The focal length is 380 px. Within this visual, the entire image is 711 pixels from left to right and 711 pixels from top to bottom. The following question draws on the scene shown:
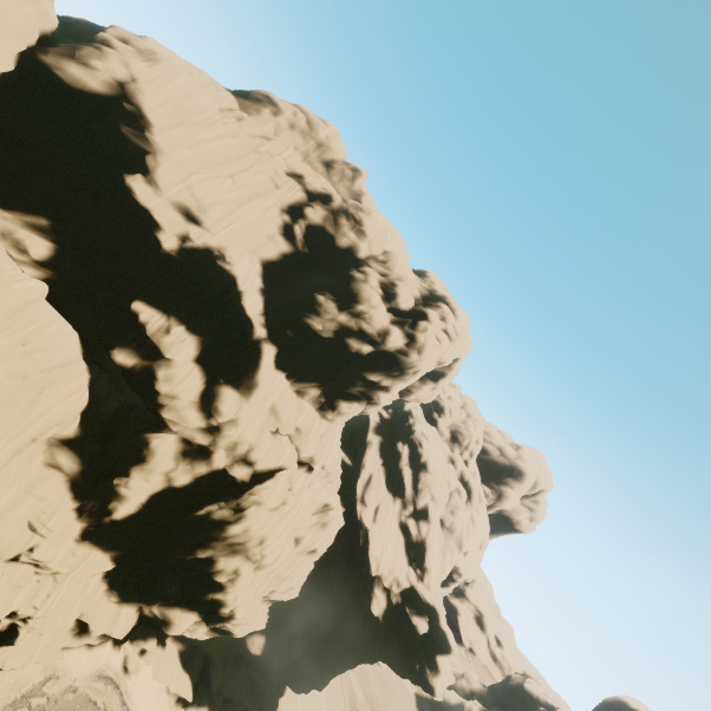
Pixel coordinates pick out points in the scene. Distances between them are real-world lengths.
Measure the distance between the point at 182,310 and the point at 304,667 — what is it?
119 feet

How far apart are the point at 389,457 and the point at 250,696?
2782cm

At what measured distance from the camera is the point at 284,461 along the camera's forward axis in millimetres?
27540

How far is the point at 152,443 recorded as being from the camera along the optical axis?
2303cm

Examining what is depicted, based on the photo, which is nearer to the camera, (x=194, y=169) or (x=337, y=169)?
(x=194, y=169)

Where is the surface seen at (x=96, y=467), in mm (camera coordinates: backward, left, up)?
(-22747, 15696, -6722)

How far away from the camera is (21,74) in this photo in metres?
23.0

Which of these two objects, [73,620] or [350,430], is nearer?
[73,620]

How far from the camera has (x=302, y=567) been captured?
35519mm

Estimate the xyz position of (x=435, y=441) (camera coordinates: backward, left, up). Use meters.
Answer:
(-56.01, -11.71, -12.51)

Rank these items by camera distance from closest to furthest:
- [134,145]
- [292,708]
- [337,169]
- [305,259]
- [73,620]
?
1. [73,620]
2. [134,145]
3. [305,259]
4. [337,169]
5. [292,708]

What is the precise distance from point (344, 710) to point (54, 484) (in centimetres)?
5690

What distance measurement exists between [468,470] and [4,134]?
59960mm

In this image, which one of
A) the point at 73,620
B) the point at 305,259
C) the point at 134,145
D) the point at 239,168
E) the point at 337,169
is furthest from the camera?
the point at 337,169

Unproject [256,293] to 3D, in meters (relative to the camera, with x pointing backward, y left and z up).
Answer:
(-28.06, 7.38, 4.68)

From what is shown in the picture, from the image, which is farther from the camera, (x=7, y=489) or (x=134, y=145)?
(x=134, y=145)

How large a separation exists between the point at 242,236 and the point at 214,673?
3862 cm

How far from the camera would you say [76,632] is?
22914 mm

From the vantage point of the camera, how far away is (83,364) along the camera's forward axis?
74.5 ft

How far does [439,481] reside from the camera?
5047 cm

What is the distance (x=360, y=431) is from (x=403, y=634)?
22.7m

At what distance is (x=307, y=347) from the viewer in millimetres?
30155

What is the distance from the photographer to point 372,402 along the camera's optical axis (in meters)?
32.8
